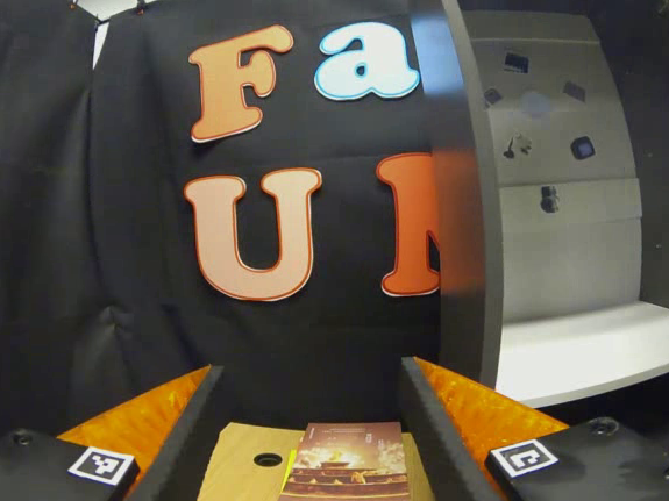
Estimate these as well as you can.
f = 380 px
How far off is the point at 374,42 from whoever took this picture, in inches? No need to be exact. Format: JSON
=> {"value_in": 29}
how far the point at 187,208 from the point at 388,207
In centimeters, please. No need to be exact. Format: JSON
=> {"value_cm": 44}
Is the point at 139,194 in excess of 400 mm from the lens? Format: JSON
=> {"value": true}
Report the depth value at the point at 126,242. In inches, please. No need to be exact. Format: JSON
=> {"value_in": 31}
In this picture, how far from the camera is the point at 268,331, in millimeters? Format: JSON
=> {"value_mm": 758}
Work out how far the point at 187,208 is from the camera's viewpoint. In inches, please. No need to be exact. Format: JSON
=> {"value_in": 31}
